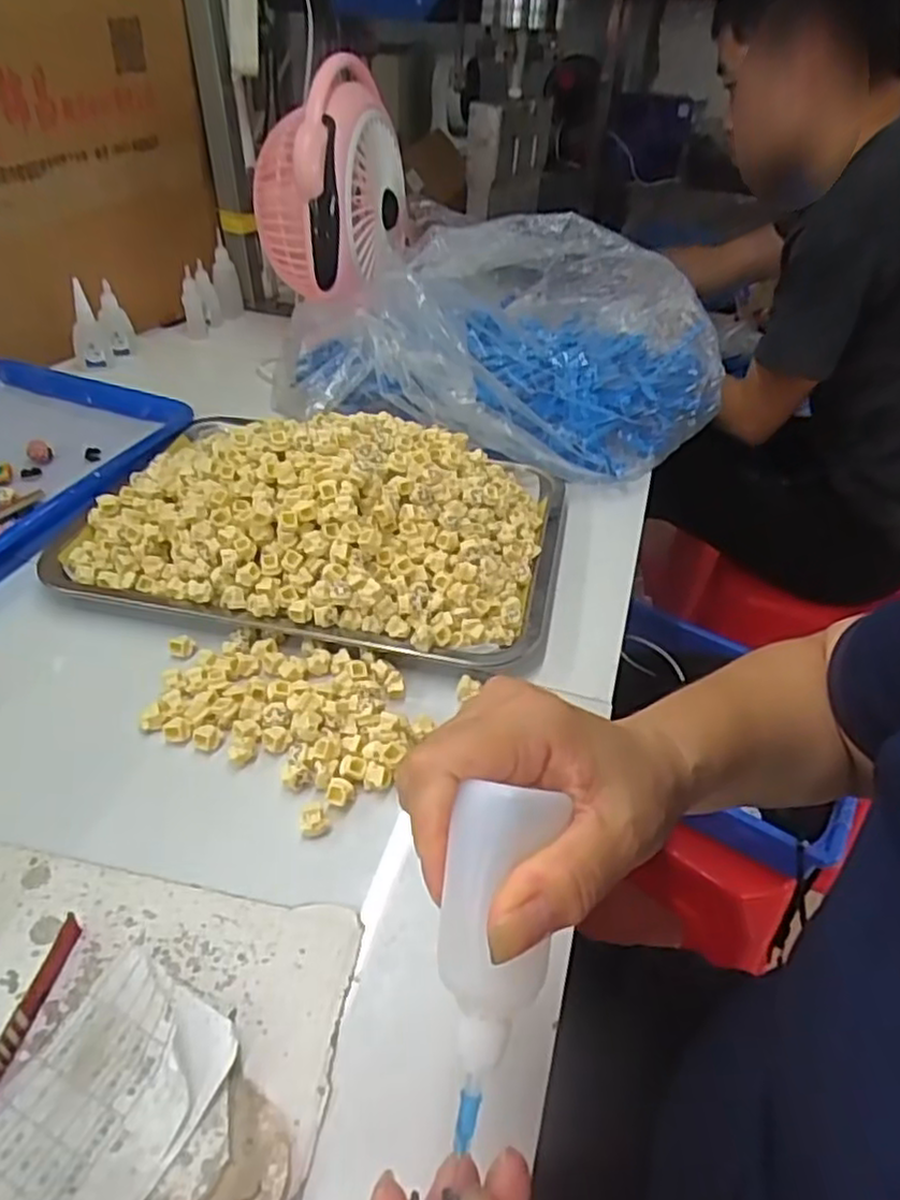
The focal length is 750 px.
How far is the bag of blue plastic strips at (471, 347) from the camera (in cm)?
69.8
